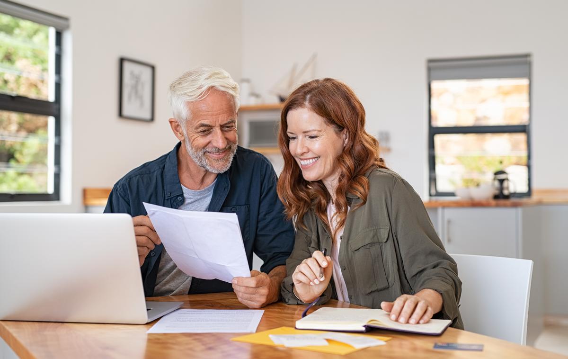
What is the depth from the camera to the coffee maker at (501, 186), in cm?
428.1
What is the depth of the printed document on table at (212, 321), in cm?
126.4
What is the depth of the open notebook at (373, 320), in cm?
116.3
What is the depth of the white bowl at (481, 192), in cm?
407.4
